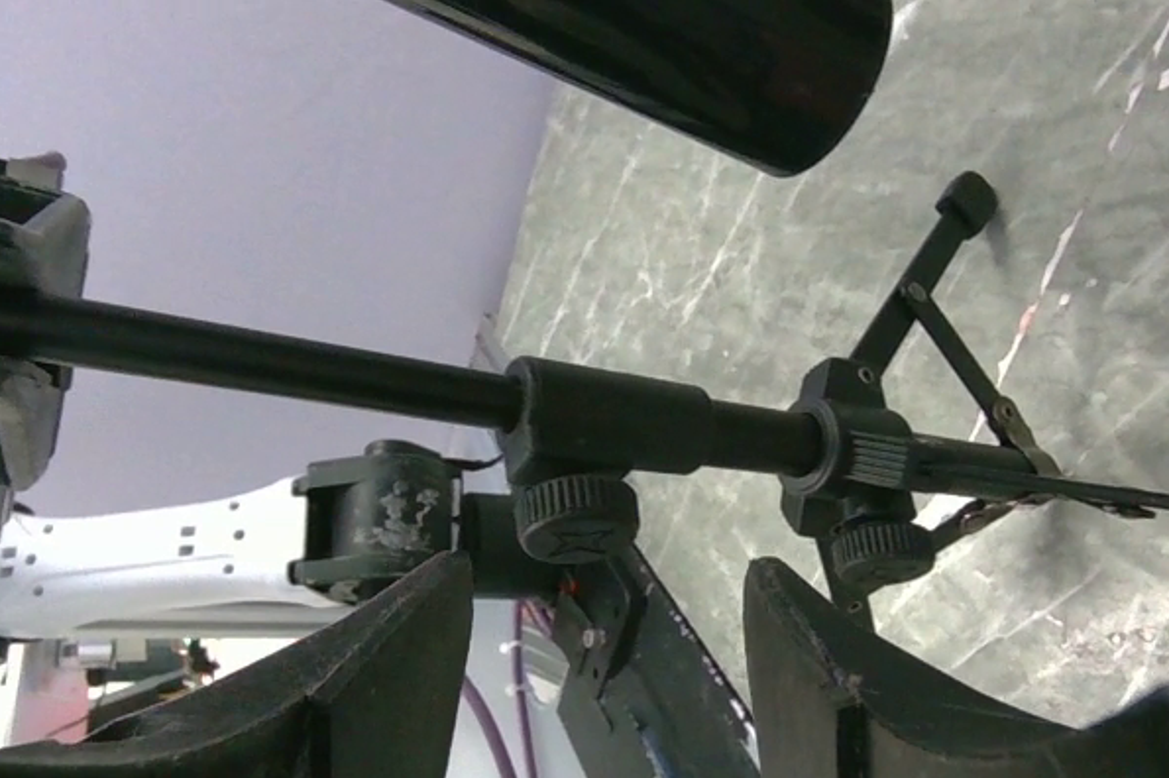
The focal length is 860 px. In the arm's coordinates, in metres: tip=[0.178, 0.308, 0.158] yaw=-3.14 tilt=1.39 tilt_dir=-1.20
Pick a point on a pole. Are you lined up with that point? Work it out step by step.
Pole: at (285, 364)
Spot straight below the gripper: (1141, 614)
Gap right in the image ≈ -0.003 m
Gap up in the image ≈ 0.030 m
Image right, in the arm's axes = (cos(yaw), sin(yaw)) = (cos(-3.14), sin(-3.14)) = (-1.000, -0.002)
Image up, in the arm's axes = (-sin(yaw), cos(yaw)) = (0.002, -1.000)
Move = gap right × image right + gap up × image up = -0.003 × (-1.000, -0.002) + 0.030 × (0.002, -1.000) = (0.003, -0.030) m
Target = tip + move = (0.178, 0.308) + (0.003, -0.030) = (0.181, 0.278) m
Length of the move = √(0.003² + (-0.030)²) = 0.030 m
Lined up (within 0.02 m)? 0.030 ≥ 0.02, so no
